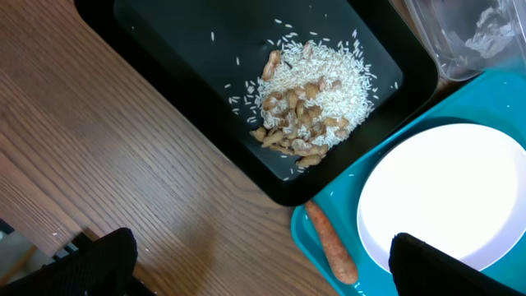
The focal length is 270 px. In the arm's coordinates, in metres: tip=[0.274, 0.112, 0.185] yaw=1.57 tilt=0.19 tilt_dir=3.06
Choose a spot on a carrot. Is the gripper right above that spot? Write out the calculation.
Carrot: at (342, 264)
Where the gripper would land: (260, 135)
Offset right in the picture: about 0.092 m
Offset up in the picture: about -0.141 m
Picture right, in the arm's axes = (cos(yaw), sin(yaw)) = (cos(1.57), sin(1.57)) = (0.001, 1.000)
Picture up, in the arm's axes = (-sin(yaw), cos(yaw)) = (-1.000, 0.001)
Move = offset right * picture right + offset up * picture up = 0.092 * (0.001, 1.000) + (-0.141) * (-1.000, 0.001) = (0.141, 0.092) m
Goal = tip + move = (0.274, 0.112) + (0.141, 0.092) = (0.415, 0.204) m
Length of the move = sqrt(0.141^2 + 0.092^2) = 0.168 m
Lined up (within 0.02 m)? 0.168 >= 0.02, so no
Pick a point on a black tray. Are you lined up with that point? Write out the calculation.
Black tray: at (156, 31)
Where the gripper would land: (260, 135)
Offset right in the picture: about -0.098 m
Offset up in the picture: about 0.097 m
Picture right, in the arm's axes = (cos(yaw), sin(yaw)) = (cos(1.57), sin(1.57)) = (0.001, 1.000)
Picture up, in the arm's axes = (-sin(yaw), cos(yaw)) = (-1.000, 0.001)
Move = offset right * picture right + offset up * picture up = -0.098 * (0.001, 1.000) + 0.097 * (-1.000, 0.001) = (-0.097, -0.098) m
Goal = tip + move = (0.274, 0.112) + (-0.097, -0.098) = (0.177, 0.014) m
Length of the move = sqrt((-0.097)^2 + (-0.098)^2) = 0.138 m
Lined up (within 0.02 m)? 0.138 >= 0.02, so no
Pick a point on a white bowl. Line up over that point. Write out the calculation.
White bowl: at (445, 191)
Where the gripper would land: (260, 135)
Offset right in the picture: about 0.206 m
Offset up in the picture: about -0.064 m
Picture right, in the arm's axes = (cos(yaw), sin(yaw)) = (cos(1.57), sin(1.57)) = (0.001, 1.000)
Picture up, in the arm's axes = (-sin(yaw), cos(yaw)) = (-1.000, 0.001)
Move = offset right * picture right + offset up * picture up = 0.206 * (0.001, 1.000) + (-0.064) * (-1.000, 0.001) = (0.064, 0.206) m
Goal = tip + move = (0.274, 0.112) + (0.064, 0.206) = (0.338, 0.318) m
Length of the move = sqrt(0.064^2 + 0.206^2) = 0.216 m
Lined up before moving (within 0.02 m)? 0.216 >= 0.02, so no
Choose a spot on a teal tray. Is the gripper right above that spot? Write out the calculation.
Teal tray: at (488, 102)
Where the gripper would land: (260, 135)
Offset right in the picture: about 0.232 m
Offset up in the picture: about 0.035 m
Picture right, in the arm's axes = (cos(yaw), sin(yaw)) = (cos(1.57), sin(1.57)) = (0.001, 1.000)
Picture up, in the arm's axes = (-sin(yaw), cos(yaw)) = (-1.000, 0.001)
Move = offset right * picture right + offset up * picture up = 0.232 * (0.001, 1.000) + 0.035 * (-1.000, 0.001) = (-0.035, 0.232) m
Goal = tip + move = (0.274, 0.112) + (-0.035, 0.232) = (0.239, 0.344) m
Length of the move = sqrt((-0.035)^2 + 0.232^2) = 0.235 m
Lined up (within 0.02 m)? 0.235 >= 0.02, so no
